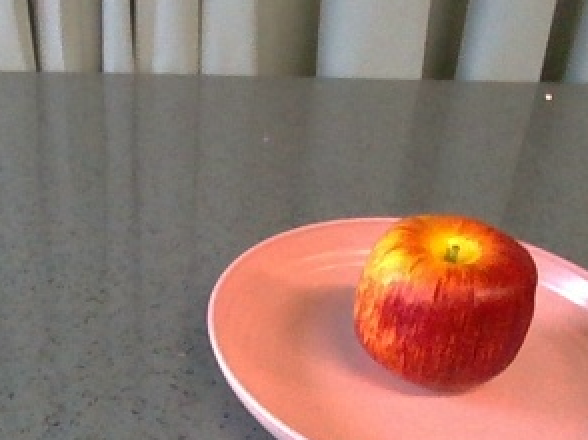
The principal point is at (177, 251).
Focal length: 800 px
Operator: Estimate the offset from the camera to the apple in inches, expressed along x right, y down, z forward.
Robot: (4.0, 0.6, 11.8)
